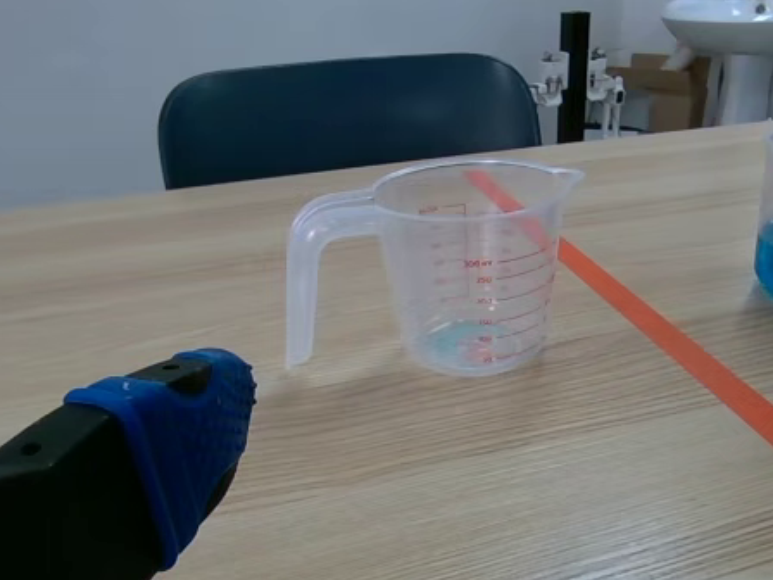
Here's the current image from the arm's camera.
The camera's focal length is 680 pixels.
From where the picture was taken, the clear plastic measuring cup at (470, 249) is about 28.2 cm away.
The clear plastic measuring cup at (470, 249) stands 8.7 cm high.
